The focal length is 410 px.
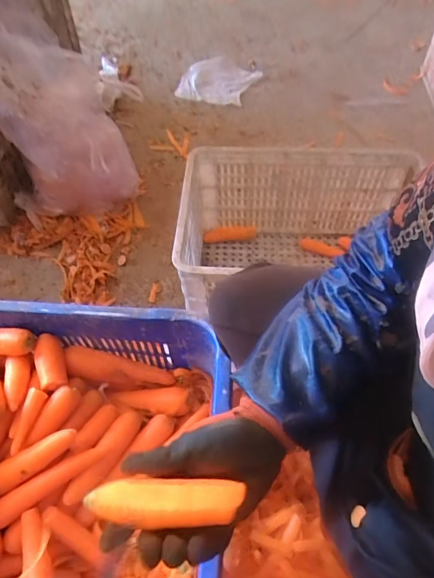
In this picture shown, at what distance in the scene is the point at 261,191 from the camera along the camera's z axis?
102.6 centimetres

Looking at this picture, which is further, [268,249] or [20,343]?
[268,249]

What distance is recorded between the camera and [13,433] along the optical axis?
620 mm

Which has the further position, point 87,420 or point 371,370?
point 87,420

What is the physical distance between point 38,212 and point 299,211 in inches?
28.67

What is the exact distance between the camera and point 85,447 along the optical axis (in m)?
0.670

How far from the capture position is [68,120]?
92.7cm

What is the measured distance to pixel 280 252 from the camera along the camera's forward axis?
1.112m

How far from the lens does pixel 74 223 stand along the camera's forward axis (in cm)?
117.7

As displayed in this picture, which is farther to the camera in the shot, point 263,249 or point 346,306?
point 263,249

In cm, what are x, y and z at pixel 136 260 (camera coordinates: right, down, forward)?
(-22.0, -7.9, 112.4)

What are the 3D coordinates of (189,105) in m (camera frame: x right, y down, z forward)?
(-0.112, -0.742, 1.631)

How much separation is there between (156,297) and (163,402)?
1.215ft

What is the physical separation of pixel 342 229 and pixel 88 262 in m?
0.688

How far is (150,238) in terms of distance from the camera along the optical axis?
118.1cm

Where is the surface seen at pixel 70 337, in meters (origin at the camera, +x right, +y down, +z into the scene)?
(-0.262, 0.086, 0.737)

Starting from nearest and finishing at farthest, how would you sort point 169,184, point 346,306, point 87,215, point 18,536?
point 346,306 < point 18,536 < point 87,215 < point 169,184

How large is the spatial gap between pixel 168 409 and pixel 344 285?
0.471 m

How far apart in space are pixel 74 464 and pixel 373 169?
0.850m

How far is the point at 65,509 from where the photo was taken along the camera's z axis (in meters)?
0.623

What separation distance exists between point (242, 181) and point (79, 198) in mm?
473

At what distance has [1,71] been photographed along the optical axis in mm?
817

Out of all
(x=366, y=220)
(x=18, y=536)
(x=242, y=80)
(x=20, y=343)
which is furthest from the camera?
(x=242, y=80)
